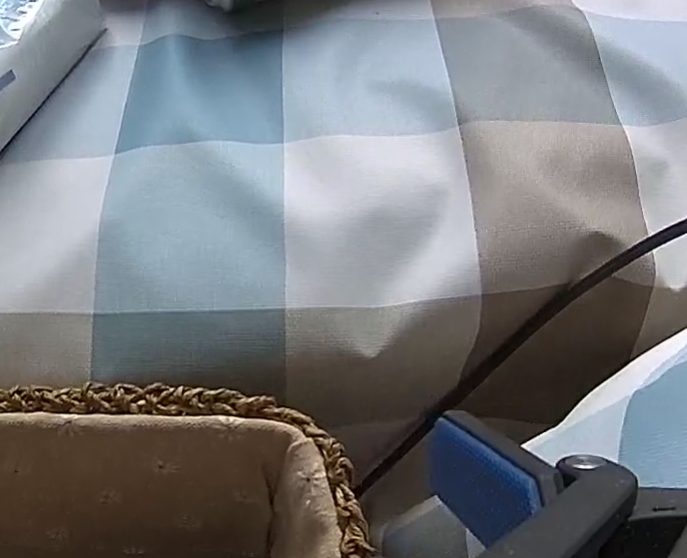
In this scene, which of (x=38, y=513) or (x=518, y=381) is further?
(x=518, y=381)

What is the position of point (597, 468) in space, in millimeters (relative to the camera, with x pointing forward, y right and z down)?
(101, 37, 27)

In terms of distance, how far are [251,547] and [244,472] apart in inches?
1.36

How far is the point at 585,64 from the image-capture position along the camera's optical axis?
270mm

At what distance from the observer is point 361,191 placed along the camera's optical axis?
244 millimetres

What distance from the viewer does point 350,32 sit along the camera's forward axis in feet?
0.93

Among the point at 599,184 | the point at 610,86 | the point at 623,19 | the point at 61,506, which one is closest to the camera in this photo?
the point at 61,506

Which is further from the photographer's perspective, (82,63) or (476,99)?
(82,63)

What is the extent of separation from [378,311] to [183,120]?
0.336ft

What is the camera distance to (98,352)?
8.89 inches

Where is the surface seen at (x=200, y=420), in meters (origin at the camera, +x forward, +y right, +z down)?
(0.200, -0.038, 0.039)

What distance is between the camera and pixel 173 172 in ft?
0.83

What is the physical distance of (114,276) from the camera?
0.23m

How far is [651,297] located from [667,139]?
60mm

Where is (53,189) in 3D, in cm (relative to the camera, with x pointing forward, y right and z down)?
(25.0, -10.2, -3.2)

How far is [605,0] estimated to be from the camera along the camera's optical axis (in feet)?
0.96

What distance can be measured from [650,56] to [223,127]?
0.17 meters

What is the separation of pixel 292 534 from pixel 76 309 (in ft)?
0.33

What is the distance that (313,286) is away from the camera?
0.763 ft

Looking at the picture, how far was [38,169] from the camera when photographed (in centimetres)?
25.5

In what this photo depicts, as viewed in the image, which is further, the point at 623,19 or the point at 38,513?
the point at 623,19

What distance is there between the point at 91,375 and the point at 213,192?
73mm

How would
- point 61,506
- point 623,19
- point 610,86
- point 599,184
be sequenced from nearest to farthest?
point 61,506 → point 599,184 → point 610,86 → point 623,19
